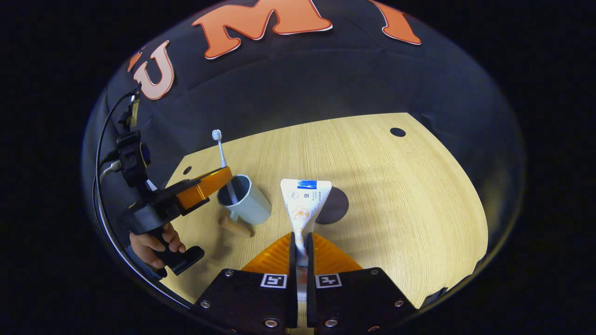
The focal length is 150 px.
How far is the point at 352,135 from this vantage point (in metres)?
0.405

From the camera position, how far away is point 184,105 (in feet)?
1.299

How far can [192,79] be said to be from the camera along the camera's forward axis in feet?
1.012

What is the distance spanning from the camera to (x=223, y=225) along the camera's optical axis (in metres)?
0.204

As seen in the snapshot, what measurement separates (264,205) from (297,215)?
6.14 inches

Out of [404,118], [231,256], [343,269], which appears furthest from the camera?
[404,118]

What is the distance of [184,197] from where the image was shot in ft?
0.498

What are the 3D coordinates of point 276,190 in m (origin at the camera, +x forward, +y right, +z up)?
(0.327, -0.050, -0.050)

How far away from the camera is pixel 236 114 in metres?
0.466

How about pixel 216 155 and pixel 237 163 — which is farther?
pixel 216 155

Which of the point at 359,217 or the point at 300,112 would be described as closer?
the point at 359,217

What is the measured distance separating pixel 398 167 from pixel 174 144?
0.937 metres

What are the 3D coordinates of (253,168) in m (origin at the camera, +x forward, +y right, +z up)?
(0.405, -0.127, 0.009)

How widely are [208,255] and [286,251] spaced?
273 mm

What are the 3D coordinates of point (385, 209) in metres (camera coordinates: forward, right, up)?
(0.233, 0.160, -0.080)

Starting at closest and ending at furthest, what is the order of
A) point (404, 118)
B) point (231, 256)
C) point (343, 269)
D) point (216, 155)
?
point (343, 269) < point (231, 256) < point (404, 118) < point (216, 155)

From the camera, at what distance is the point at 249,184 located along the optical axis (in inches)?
9.51

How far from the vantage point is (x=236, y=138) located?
56.5cm

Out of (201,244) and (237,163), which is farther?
(237,163)

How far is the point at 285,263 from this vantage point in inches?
3.42

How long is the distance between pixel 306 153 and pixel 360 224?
0.246 m

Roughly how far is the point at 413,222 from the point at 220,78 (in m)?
0.645

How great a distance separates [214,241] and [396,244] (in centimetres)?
36.7
